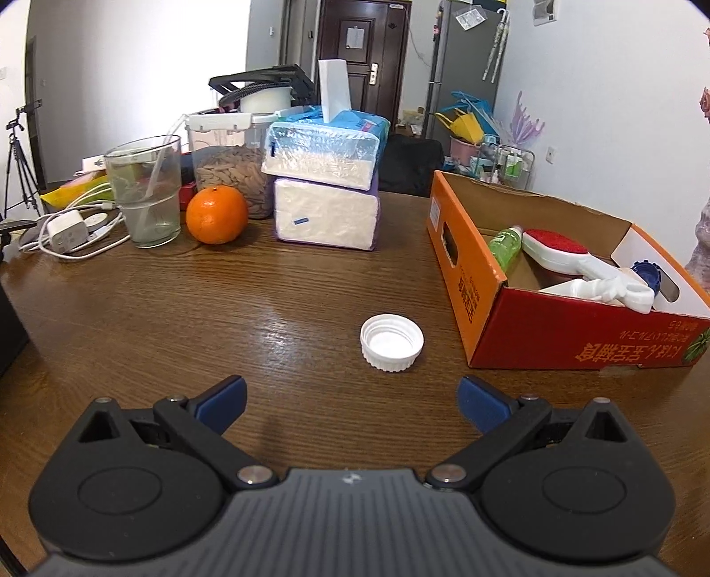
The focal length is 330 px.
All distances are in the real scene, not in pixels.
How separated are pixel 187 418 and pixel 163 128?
3.02m

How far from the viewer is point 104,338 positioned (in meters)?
0.20

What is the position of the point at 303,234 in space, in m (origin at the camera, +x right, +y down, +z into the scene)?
(-0.049, -0.061, 0.321)

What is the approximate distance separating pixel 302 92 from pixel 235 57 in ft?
7.64

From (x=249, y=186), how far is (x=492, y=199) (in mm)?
283

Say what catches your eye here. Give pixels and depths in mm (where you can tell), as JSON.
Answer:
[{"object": "red-and-white brush", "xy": [573, 262], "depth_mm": 254}, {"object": "green bottle", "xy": [504, 247], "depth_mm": 297}, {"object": "white bottle cap", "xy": [392, 342], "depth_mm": 214}, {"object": "blue cap", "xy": [646, 273]}, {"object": "food jar", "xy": [231, 164], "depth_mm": 328}, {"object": "red cardboard box", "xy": [577, 337], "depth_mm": 191}]

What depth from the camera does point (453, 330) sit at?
9.72 inches

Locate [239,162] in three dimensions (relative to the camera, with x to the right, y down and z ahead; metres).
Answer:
(-0.123, -0.145, 0.324)

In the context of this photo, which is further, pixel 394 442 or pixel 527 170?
pixel 527 170

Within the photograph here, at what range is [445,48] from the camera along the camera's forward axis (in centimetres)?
210.0

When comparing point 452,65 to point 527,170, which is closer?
point 527,170

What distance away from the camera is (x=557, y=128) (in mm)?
1364

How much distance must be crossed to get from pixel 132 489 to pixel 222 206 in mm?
287

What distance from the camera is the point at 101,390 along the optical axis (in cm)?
16.5

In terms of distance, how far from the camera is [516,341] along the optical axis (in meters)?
0.20

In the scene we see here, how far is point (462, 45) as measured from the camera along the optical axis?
205.1 cm

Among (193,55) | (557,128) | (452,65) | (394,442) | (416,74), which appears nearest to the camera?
(394,442)

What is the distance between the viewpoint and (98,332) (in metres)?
0.20
